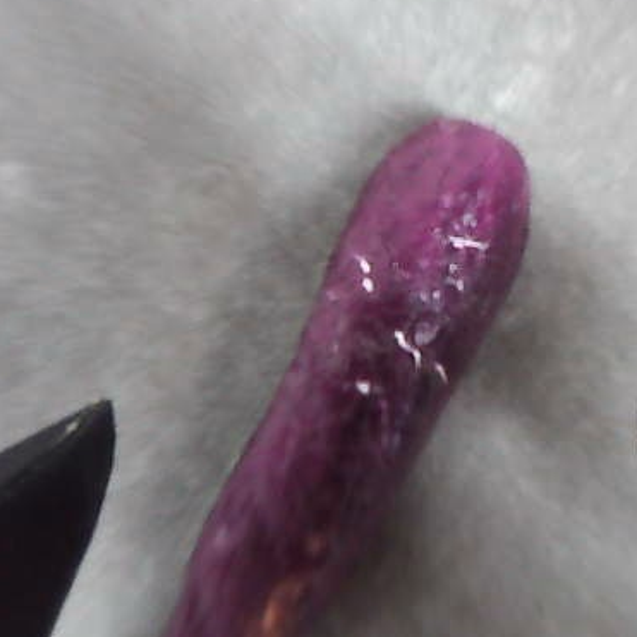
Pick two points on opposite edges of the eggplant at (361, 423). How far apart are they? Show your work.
Actual span ≈ 3.5 cm
Edges: (279, 384), (417, 449)
Apparent span = √((417 − 279)² + (449 − 384)²) = 153 px
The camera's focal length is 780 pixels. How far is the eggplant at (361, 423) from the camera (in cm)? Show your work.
Depth = focal length × actual span ÷ apparent span = 780 × 3.5 ÷ 153 = 17.8 cm
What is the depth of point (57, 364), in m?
0.223
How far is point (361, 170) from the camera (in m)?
0.217
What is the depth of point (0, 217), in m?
0.235
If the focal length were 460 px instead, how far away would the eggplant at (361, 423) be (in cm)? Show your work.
Depth = focal length × actual span ÷ apparent span = 460 × 3.5 ÷ 153 = 10.5 cm
